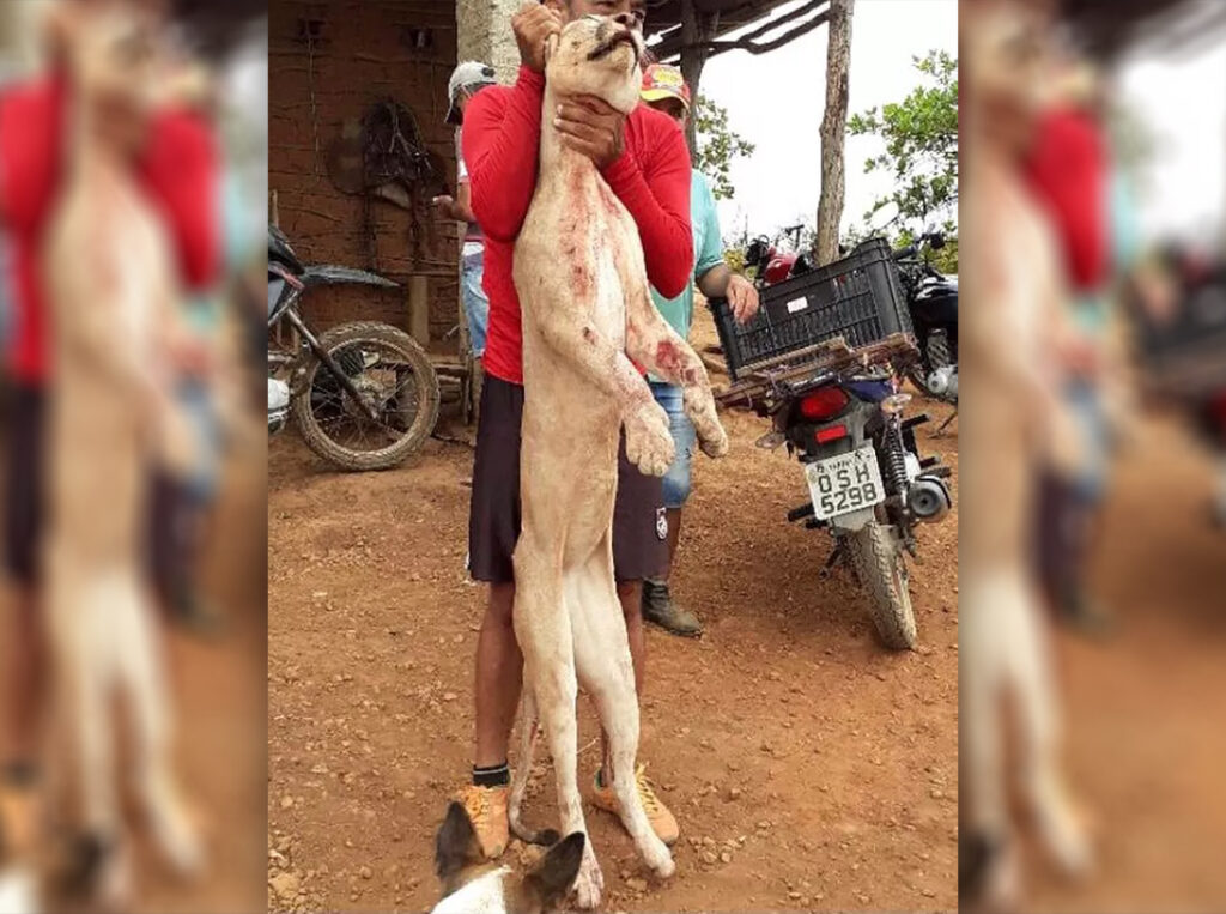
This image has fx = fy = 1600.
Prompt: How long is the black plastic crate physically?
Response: 0.5 meters

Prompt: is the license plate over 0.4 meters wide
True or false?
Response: False

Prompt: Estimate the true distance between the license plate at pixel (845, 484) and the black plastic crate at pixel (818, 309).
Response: 0.6 meters

